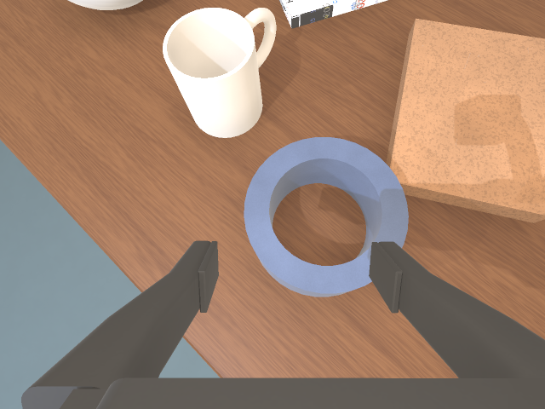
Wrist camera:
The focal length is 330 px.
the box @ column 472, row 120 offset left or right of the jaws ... right 0.155 m
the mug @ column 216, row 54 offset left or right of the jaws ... left 0.056 m
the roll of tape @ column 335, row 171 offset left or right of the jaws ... right 0.040 m
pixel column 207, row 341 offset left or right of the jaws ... left 0.057 m
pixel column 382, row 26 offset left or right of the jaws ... right 0.102 m
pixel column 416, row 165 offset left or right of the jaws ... right 0.106 m
